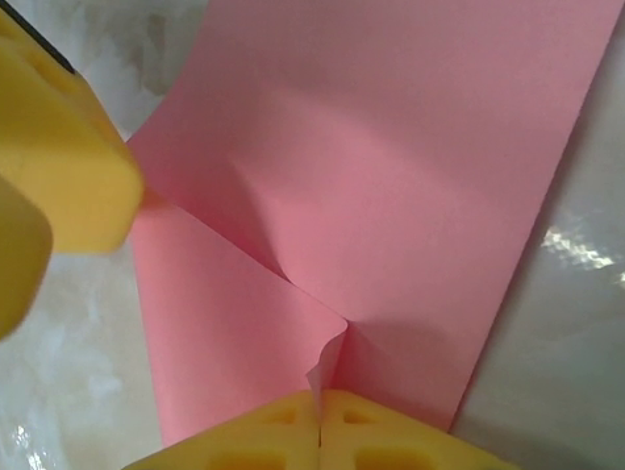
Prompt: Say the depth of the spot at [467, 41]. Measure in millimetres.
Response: 85

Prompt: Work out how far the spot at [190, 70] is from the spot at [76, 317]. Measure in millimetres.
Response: 78

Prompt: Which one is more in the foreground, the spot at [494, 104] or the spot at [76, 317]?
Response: spot at [494, 104]

